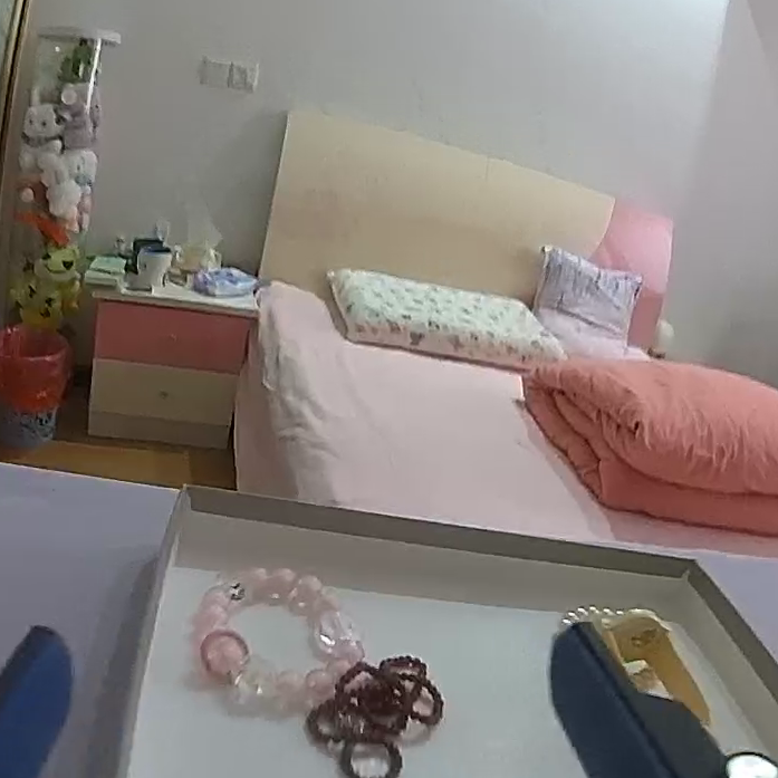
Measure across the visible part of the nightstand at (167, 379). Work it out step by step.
True size ≈ 47.5 cm
Edges: (161, 442), (177, 285)
Size in the image = √((177 − 161)² + (442 − 285)²) = 158 px
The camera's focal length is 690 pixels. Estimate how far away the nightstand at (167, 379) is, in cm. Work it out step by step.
Depth = focal length × true size ÷ size in the image = 690 × 47.5 ÷ 158 = 207.4 cm
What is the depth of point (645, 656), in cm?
32.3
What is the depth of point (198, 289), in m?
1.94
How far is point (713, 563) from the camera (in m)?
0.48
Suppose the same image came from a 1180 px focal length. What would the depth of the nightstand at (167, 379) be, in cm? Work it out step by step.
Depth = focal length × true size ÷ size in the image = 1180 × 47.5 ÷ 158 = 354.7 cm
